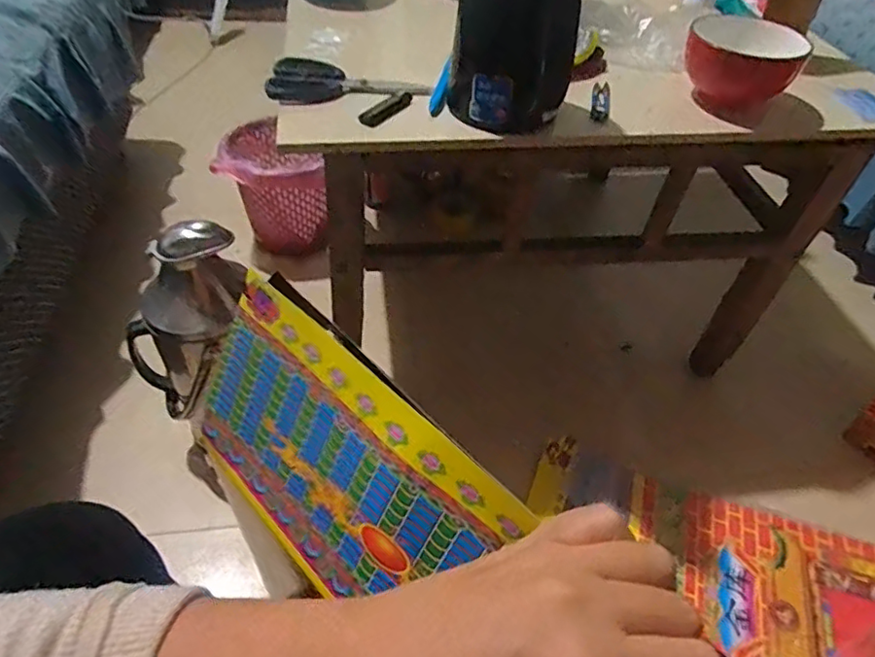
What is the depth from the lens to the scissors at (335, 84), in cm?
68.1
